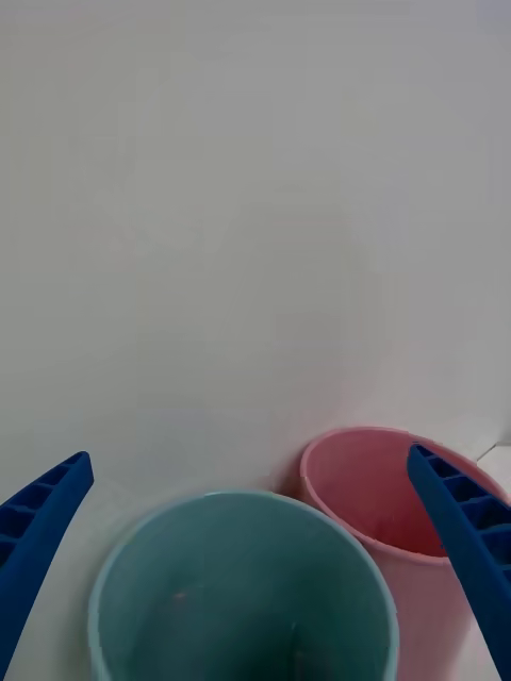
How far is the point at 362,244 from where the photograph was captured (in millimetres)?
344

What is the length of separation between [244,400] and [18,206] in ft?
0.628

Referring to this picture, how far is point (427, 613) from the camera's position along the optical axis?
29.0 centimetres

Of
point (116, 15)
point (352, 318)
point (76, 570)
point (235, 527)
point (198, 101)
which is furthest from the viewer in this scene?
point (352, 318)

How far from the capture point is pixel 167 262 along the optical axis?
23.7cm

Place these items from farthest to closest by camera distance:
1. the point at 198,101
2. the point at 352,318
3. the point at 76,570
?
the point at 352,318 → the point at 76,570 → the point at 198,101

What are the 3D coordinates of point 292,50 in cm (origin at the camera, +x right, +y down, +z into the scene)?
(2.3, -17.4, 24.7)

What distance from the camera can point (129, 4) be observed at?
186 millimetres

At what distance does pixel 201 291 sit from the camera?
25.7cm

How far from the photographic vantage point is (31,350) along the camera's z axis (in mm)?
204

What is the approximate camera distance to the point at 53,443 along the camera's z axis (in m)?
0.226

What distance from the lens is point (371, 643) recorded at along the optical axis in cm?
23.5

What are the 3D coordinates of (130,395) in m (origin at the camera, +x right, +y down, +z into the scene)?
(-0.073, 0.031, 0.247)

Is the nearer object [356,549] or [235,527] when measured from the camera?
[356,549]

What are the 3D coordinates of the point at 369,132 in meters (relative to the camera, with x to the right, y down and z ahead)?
(0.087, -0.157, 0.310)

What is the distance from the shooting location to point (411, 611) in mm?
288

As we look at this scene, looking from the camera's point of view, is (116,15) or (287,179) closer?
(116,15)

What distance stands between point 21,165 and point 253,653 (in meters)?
0.353

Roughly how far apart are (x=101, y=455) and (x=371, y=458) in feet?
0.907

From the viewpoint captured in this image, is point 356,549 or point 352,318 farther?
point 352,318

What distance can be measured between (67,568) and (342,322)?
10.58 inches

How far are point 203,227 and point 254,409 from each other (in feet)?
0.476

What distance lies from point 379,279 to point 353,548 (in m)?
0.223
